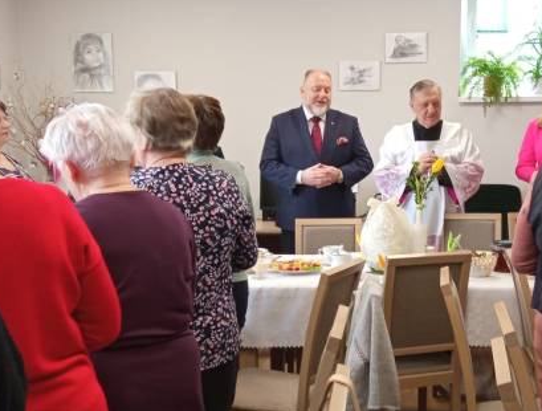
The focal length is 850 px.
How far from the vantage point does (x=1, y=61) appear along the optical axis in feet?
23.6

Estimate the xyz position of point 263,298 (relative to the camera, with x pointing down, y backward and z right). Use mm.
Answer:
(387, -3512, -33)

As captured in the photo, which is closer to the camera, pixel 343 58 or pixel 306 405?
pixel 306 405

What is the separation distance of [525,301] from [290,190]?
2239mm

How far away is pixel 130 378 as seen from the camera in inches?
73.3

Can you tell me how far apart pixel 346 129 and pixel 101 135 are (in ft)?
11.2

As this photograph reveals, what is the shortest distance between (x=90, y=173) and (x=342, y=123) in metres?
3.41

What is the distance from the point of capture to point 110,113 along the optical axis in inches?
74.6

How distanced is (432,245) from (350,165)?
0.94 meters

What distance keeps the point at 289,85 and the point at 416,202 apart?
3.65 metres

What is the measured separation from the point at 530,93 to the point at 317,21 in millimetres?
1904

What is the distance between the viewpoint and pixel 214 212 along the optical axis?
230 cm

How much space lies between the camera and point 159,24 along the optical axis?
734 centimetres

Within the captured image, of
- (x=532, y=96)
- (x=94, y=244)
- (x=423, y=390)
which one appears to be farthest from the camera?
(x=532, y=96)

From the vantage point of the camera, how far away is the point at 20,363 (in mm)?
1138

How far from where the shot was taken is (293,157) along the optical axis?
512 centimetres

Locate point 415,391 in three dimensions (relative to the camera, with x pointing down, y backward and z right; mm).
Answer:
(944, -4260, 732)

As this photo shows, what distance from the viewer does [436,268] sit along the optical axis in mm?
3165

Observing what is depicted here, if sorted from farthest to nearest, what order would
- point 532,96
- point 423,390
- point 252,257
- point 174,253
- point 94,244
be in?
point 532,96, point 423,390, point 252,257, point 174,253, point 94,244

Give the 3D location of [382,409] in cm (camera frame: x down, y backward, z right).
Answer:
(62, -258, 34)

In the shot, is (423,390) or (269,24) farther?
(269,24)

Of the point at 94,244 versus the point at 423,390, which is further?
the point at 423,390

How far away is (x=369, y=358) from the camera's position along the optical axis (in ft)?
8.39
